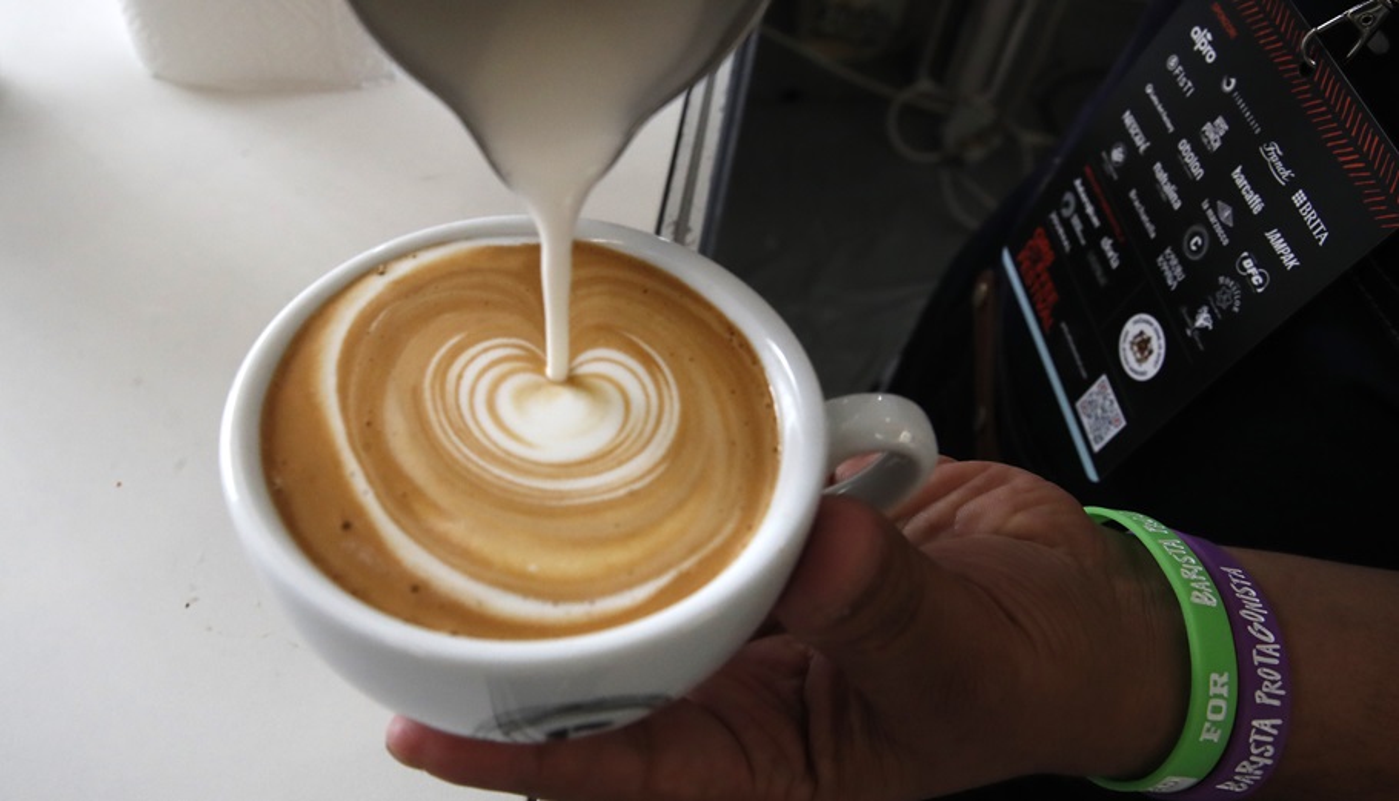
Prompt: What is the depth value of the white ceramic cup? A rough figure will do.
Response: 209 mm

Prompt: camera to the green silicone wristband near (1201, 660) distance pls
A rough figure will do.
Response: 269 mm

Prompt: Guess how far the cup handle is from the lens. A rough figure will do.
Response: 246 mm

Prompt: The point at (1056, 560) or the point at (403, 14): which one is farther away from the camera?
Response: the point at (1056, 560)

